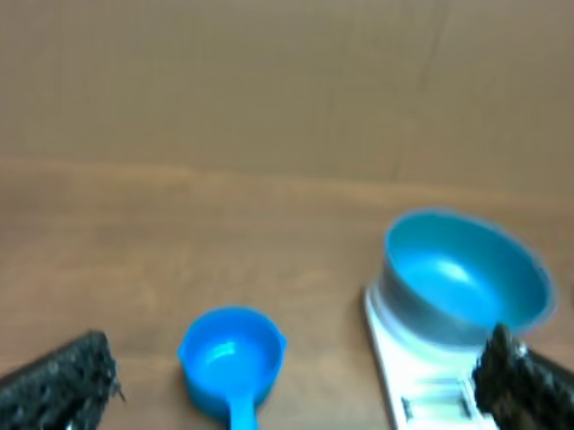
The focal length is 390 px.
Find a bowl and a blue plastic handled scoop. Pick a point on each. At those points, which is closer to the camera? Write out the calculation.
Bowl: pixel (465, 281), depth ~ 46.0 cm
Blue plastic handled scoop: pixel (234, 342), depth ~ 37.7 cm
Comparison: 37.7 < 46.0
Closer to the camera: blue plastic handled scoop
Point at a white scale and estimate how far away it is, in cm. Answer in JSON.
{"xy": [426, 370], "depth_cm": 37.8}
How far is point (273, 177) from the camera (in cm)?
67.7
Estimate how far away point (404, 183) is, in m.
0.725
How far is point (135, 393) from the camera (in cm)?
34.1
